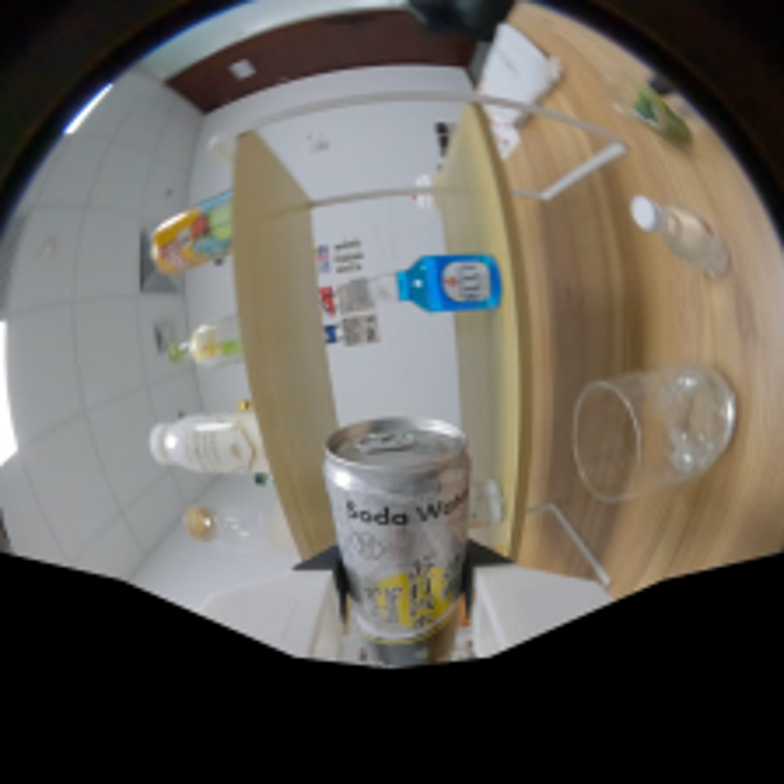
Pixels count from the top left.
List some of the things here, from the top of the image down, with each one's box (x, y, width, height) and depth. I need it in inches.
- colorful yellow can: [150, 192, 81, 84], 6.7 in
- blue bottle: [396, 256, 104, 56], 7.2 in
- clear bottle with cork: [168, 315, 77, 53], 7.7 in
- white bottle: [150, 410, 120, 66], 8.3 in
- small white-capped bottle: [182, 504, 84, 49], 9.4 in

